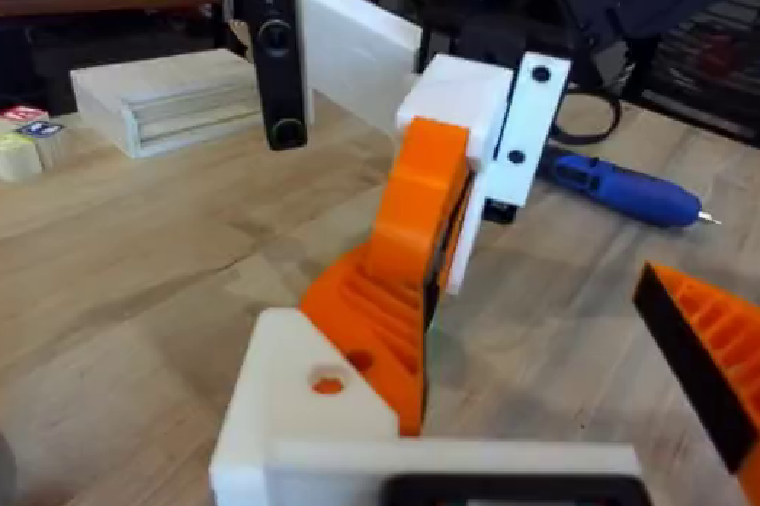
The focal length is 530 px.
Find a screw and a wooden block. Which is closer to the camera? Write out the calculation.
Screw: pixel (539, 73), depth ≈ 21.0 cm
Wooden block: pixel (10, 151), depth ≈ 45.8 cm
Compare the depths: 21.0 < 45.8
Closer to the camera: screw
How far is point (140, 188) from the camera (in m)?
0.487
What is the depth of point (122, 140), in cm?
52.2
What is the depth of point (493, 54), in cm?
21.1
